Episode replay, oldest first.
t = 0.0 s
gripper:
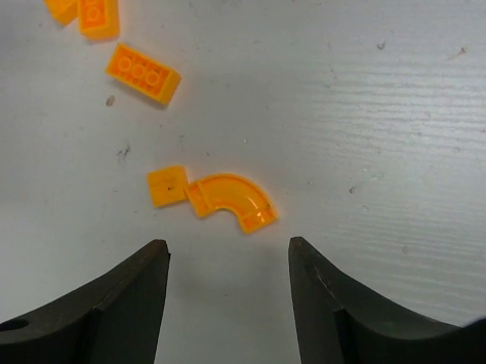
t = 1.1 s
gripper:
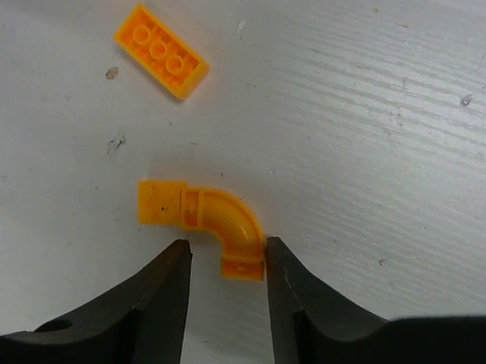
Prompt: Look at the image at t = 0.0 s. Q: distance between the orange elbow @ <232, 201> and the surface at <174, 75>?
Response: 6.3 cm.

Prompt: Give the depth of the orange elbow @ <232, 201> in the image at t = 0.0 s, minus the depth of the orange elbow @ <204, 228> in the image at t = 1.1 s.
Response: 3.3 cm.

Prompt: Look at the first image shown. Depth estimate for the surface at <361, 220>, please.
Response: 17.4 cm.

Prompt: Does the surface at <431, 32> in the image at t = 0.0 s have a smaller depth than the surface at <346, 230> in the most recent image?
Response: Nope.

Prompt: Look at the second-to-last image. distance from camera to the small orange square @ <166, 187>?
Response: 19.0 cm.

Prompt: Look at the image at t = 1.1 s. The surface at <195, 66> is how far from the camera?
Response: 14.7 cm.

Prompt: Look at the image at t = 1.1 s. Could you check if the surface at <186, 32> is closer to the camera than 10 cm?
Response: Nope.

